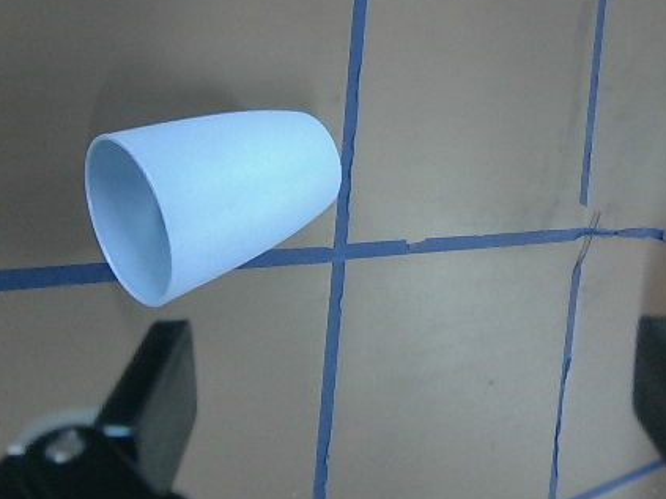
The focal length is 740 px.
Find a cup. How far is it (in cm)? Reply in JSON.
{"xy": [192, 195], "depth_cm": 29.5}
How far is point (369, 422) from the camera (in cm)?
46.9
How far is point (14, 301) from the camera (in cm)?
32.7
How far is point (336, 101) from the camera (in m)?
0.43
